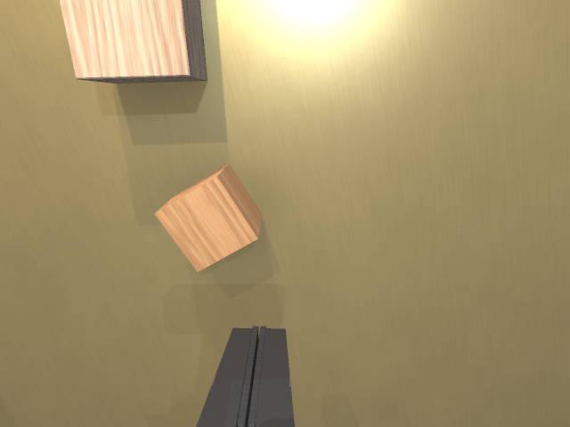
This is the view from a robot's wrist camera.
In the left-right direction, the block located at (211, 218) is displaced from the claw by 3.8 cm left.
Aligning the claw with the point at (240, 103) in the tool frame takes 2.4 cm left and 7.4 cm up.
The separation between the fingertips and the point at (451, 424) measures 31.1 cm.
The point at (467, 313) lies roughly 23.7 cm from the fingertips.
